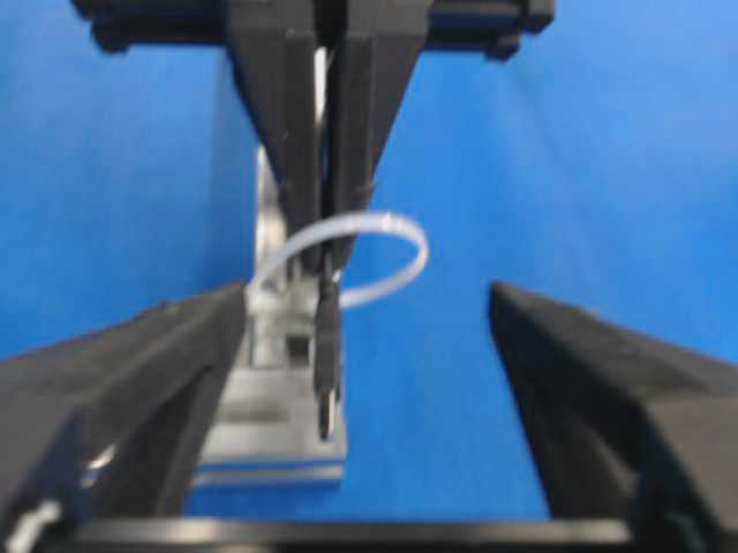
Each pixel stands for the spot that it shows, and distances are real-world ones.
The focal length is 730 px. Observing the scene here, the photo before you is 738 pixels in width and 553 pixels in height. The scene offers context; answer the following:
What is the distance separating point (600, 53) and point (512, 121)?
0.240 ft

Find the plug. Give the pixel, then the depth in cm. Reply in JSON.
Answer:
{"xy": [329, 369], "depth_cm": 20.9}

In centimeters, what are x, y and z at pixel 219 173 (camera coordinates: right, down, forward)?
(-5.7, -4.1, 30.6)

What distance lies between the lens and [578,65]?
363mm

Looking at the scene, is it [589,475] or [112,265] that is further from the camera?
[112,265]

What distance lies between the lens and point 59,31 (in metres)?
0.348

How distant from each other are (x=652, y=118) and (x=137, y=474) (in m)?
0.305

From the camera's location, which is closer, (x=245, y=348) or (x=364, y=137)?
(x=364, y=137)

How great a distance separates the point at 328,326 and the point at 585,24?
0.253 meters

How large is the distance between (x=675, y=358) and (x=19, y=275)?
241 mm

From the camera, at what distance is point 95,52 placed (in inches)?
13.43

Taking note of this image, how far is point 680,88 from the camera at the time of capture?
359 mm

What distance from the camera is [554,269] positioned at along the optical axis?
0.957 ft

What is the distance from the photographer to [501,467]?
0.801ft

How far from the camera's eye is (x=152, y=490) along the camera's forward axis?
11.7 cm

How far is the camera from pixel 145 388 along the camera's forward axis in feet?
0.330

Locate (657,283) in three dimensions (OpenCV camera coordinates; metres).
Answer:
(0.120, 0.005, 0.292)
